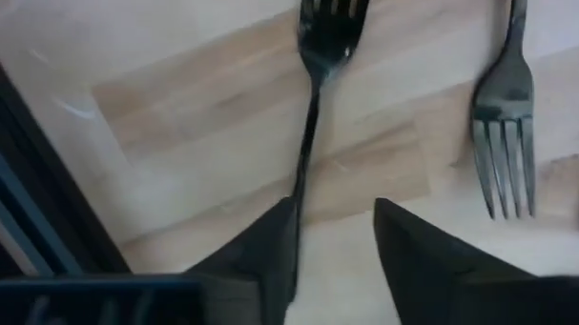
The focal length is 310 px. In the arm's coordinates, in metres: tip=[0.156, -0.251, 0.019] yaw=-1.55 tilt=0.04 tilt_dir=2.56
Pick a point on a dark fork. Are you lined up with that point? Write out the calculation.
Dark fork: at (323, 39)
Spot straight below the gripper: (331, 175)
Offset right in the image ≈ -0.004 m
Offset up in the image ≈ 0.056 m
Image right, in the arm's axes = (cos(yaw), sin(yaw)) = (cos(-1.55), sin(-1.55)) = (0.021, -1.000)
Image up, in the arm's axes = (-sin(yaw), cos(yaw)) = (1.000, 0.021)
Move = offset right × image right + offset up × image up = -0.004 × (0.021, -1.000) + 0.056 × (1.000, 0.021) = (0.056, 0.005) m
Goal = tip + move = (0.156, -0.251) + (0.056, 0.005) = (0.212, -0.246) m
Length of the move = √(0.056² + 0.005²) = 0.056 m
Lined up (within 0.02 m)? 0.056 ≥ 0.02, so no
